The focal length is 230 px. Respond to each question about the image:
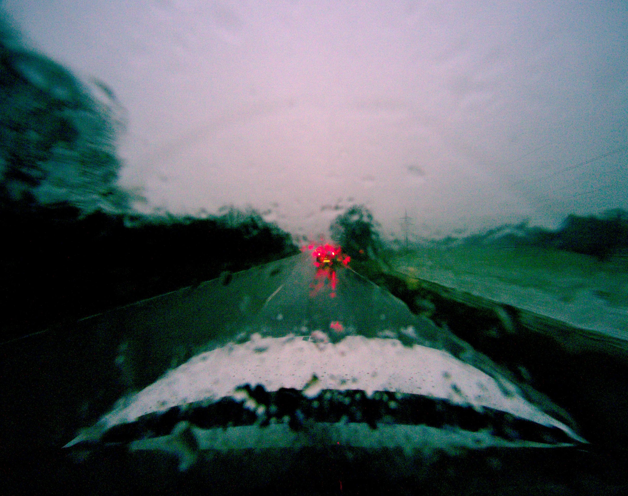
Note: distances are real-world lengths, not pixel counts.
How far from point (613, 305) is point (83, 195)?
3245 centimetres

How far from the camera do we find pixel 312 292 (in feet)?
26.4

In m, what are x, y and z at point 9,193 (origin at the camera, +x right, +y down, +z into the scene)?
(-11.80, -1.99, 8.98)

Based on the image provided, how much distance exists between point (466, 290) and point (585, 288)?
10.4 meters

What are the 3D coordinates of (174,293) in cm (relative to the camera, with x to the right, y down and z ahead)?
(-517, 168, 845)

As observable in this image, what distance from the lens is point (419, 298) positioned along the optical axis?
6.84 metres

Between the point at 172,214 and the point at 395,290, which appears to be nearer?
the point at 395,290

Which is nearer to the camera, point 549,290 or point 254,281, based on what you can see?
point 254,281

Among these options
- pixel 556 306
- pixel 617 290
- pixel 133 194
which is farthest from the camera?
pixel 617 290

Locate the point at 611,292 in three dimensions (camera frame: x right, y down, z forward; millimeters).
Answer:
(24048, 3754, 19293)

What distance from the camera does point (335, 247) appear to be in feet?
61.2

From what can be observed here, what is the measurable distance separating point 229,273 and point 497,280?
30.3 metres

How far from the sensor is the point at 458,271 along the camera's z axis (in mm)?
37848

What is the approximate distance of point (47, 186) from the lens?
1221 centimetres

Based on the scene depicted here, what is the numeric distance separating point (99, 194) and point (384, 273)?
15946 mm

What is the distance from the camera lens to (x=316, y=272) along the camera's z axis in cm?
1865

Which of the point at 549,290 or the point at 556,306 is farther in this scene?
the point at 549,290

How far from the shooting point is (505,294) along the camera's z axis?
19851 millimetres

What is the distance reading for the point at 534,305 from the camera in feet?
53.6

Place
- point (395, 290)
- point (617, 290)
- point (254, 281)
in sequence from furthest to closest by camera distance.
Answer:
1. point (617, 290)
2. point (254, 281)
3. point (395, 290)

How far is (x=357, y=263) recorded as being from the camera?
68.9 feet

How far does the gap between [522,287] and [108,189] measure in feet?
109

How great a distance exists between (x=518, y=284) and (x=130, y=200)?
34463 millimetres
